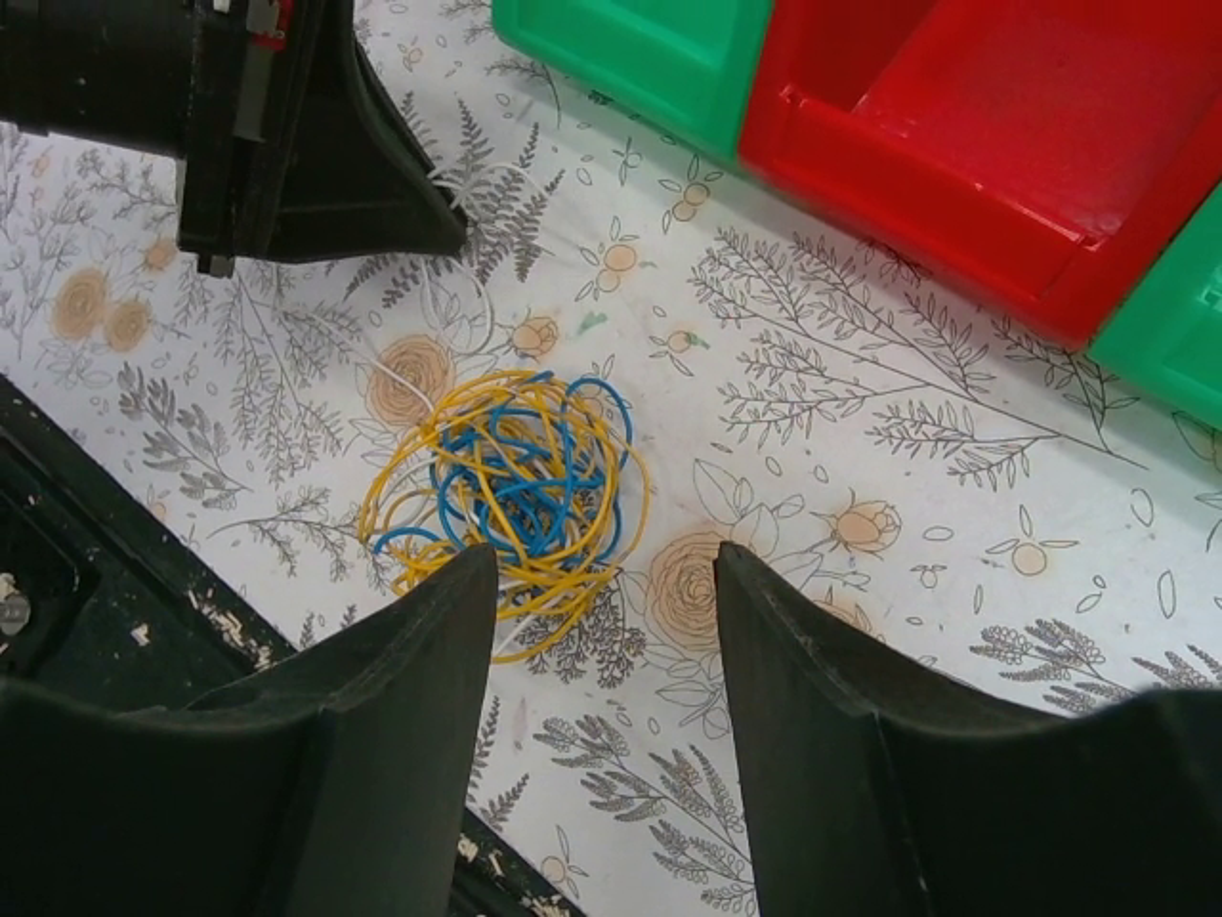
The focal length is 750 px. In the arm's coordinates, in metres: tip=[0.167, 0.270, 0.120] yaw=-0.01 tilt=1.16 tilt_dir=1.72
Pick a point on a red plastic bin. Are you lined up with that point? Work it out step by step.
Red plastic bin: at (1028, 144)
Where the gripper would land if lowered straight down: (718, 603)
Gap right in the image ≈ 0.109 m
Gap up in the image ≈ 0.143 m
Image right, in the arm's axes = (cos(yaw), sin(yaw)) = (cos(-0.01), sin(-0.01)) = (1.000, -0.010)
Image up, in the arm's axes = (-sin(yaw), cos(yaw)) = (0.010, 1.000)
Move = gap right × image right + gap up × image up = 0.109 × (1.000, -0.010) + 0.143 × (0.010, 1.000) = (0.110, 0.142) m
New position = tip + move = (0.167, 0.270) + (0.110, 0.142) = (0.277, 0.412) m
Distance to move = √(0.110² + 0.142²) = 0.180 m
Lined up (within 0.02 m)? 0.180 ≥ 0.02, so no
